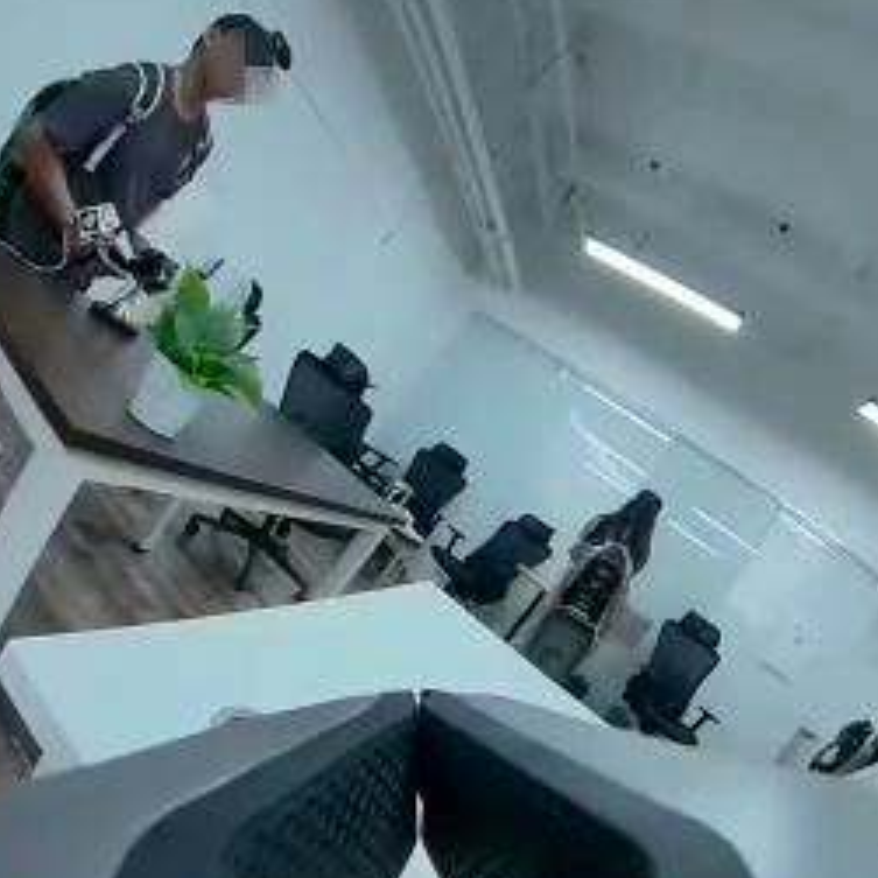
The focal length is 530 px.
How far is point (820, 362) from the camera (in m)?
3.837
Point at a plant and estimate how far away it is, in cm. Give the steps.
Pixel: (204, 334)
Opposite edges: (168, 299), (259, 391)
Span in the image = √((259 - 168)² + (391 - 299)²) = 129 px
True span ≈ 18.4 cm
Distance from the camera = focal length × true span / span in the image = 530 × 18.4 / 129 = 75.6 cm
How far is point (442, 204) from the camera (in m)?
4.194
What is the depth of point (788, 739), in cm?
324.9
